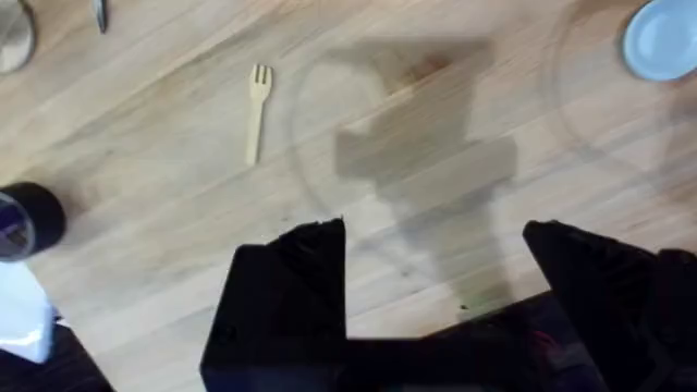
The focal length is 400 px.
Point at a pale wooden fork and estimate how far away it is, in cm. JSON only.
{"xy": [263, 72], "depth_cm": 44.7}
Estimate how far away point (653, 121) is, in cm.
41.1
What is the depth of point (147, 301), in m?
0.543
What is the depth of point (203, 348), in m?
0.550
